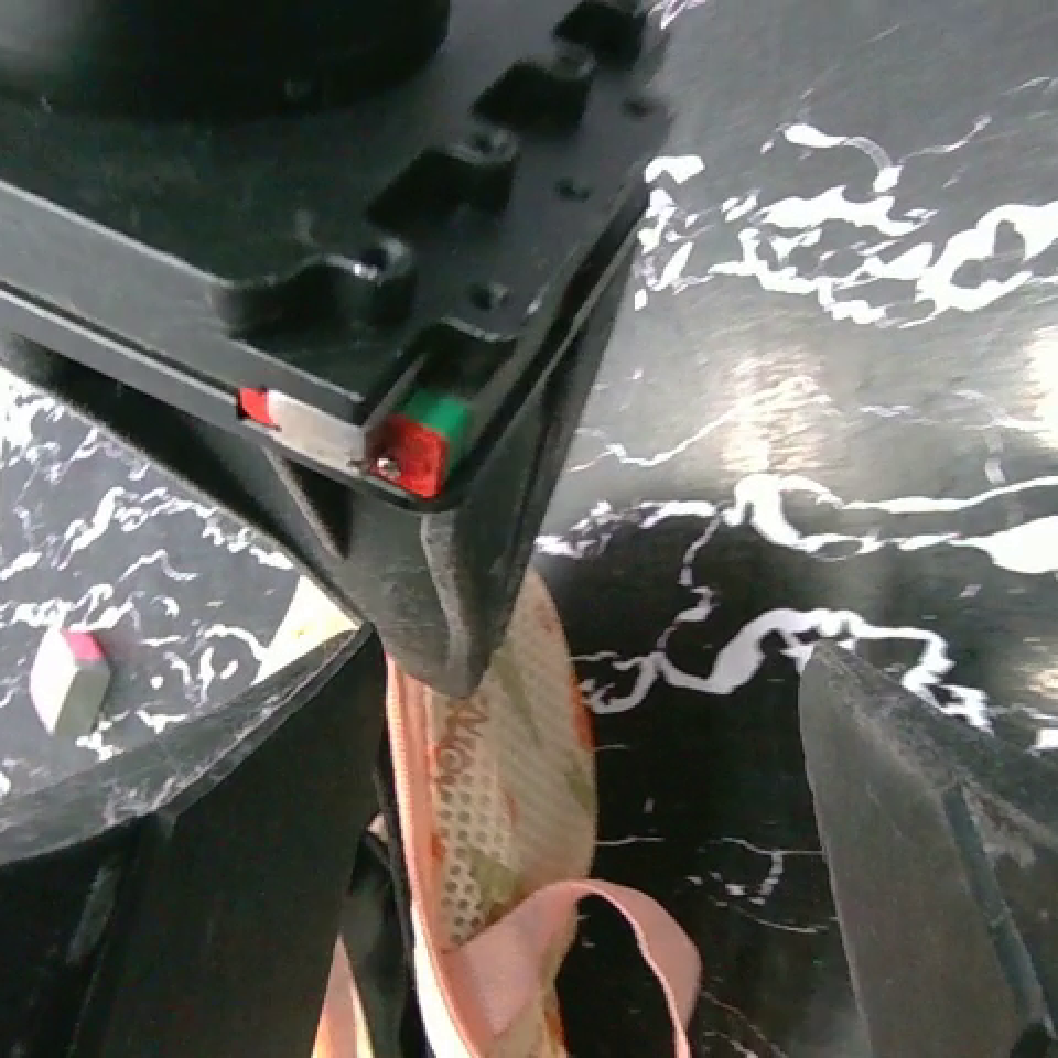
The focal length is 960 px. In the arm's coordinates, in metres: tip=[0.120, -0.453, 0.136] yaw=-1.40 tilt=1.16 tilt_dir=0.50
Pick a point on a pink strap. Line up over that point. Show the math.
Pink strap: at (497, 979)
Spot straight below the gripper: (888, 678)
Offset right in the image ≈ -0.032 m
Offset up in the image ≈ -0.055 m
Image right, in the arm's axes = (cos(yaw), sin(yaw)) = (cos(-1.40), sin(-1.40)) = (0.170, -0.985)
Image up, in the arm's axes = (-sin(yaw), cos(yaw)) = (0.985, 0.170)
Move = offset right × image right + offset up × image up = -0.032 × (0.170, -0.985) + (-0.055) × (0.985, 0.170) = (-0.060, 0.022) m
New position = tip + move = (0.120, -0.453) + (-0.060, 0.022) = (0.060, -0.431) m
Length of the move = √((-0.060)² + 0.022²) = 0.064 m
Lined up before the move (within 0.02 m)? 0.064 ≥ 0.02, so no
